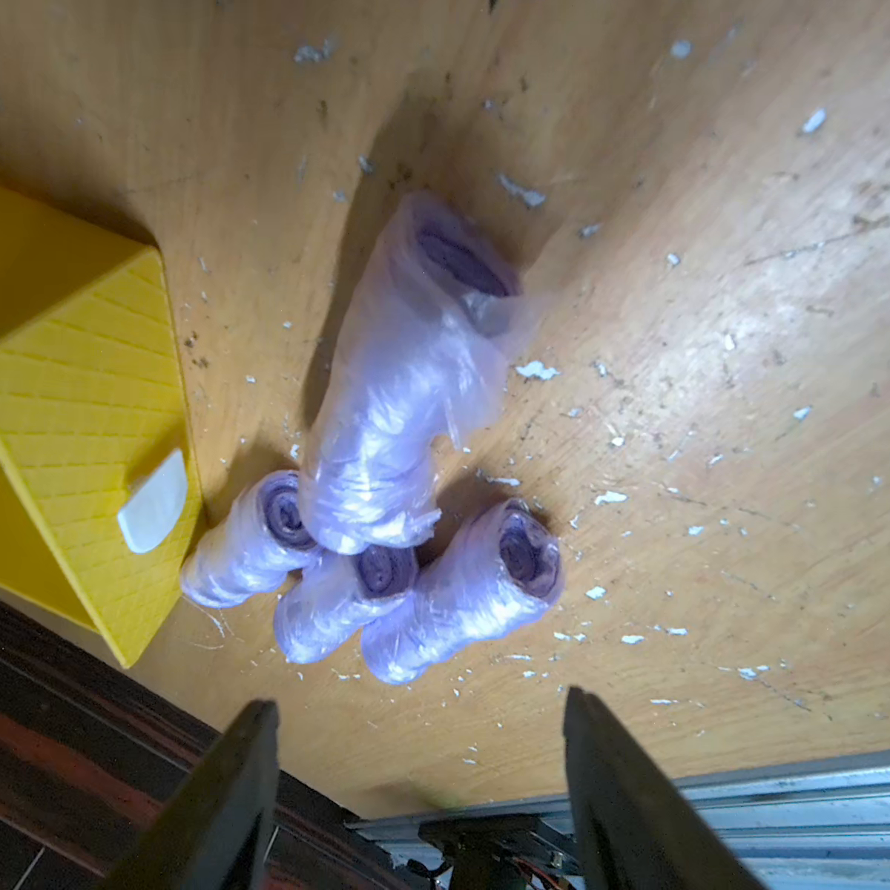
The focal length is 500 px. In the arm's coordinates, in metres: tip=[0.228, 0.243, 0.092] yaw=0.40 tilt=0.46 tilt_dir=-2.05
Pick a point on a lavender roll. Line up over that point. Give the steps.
Lavender roll: at (491, 585)
Going straight down, the gripper lands at: (515, 422)
Offset right in the image ≈ 0.005 m, ignoring height (the point only appears left of the landing spot because of the viewpoint)
Offset up in the image ≈ -0.037 m
Image right, in the arm's axes = (cos(yaw), sin(yaw)) = (cos(0.40), sin(0.40)) = (0.921, 0.389)
Image up, in the arm's axes = (-sin(yaw), cos(yaw)) = (-0.389, 0.921)
Move = offset right × image right + offset up × image up = 0.005 × (0.921, 0.389) + (-0.037) × (-0.389, 0.921) = (0.019, -0.032) m
Target = tip + move = (0.228, 0.243) + (0.019, -0.032) = (0.247, 0.211) m
Distance to move = √(0.019² + (-0.032)²) = 0.037 m
Lined up to begin with (within 0.02 m)? 0.037 ≥ 0.02, so no
